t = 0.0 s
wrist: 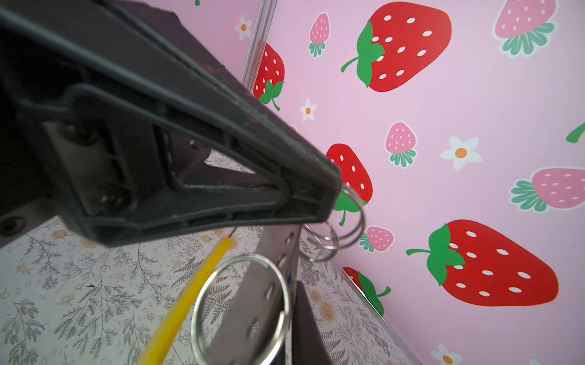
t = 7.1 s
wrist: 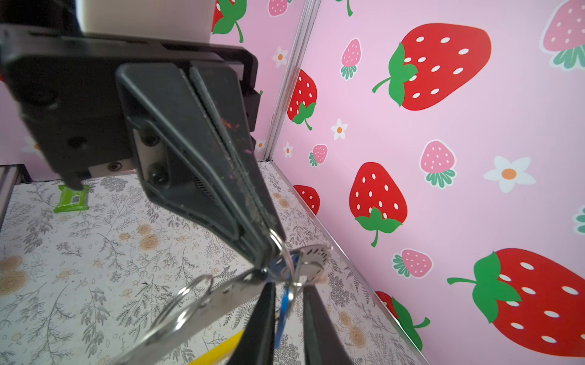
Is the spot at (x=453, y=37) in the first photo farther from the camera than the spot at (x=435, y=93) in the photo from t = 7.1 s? no
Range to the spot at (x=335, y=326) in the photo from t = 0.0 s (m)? about 0.480 m
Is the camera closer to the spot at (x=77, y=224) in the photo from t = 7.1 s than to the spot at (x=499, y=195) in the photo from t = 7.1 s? no
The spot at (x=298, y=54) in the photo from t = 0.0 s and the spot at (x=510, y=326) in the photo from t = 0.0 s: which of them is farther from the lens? the spot at (x=298, y=54) in the photo from t = 0.0 s
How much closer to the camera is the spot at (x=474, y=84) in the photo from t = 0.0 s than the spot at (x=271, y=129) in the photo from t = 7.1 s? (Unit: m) 0.506 m
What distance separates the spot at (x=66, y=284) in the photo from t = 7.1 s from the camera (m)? about 0.378 m
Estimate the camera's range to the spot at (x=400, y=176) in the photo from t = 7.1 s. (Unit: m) about 0.523 m
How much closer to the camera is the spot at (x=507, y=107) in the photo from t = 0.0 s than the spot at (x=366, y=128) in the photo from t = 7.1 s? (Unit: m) 0.227 m
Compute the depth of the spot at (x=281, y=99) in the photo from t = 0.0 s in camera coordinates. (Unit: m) about 0.702 m
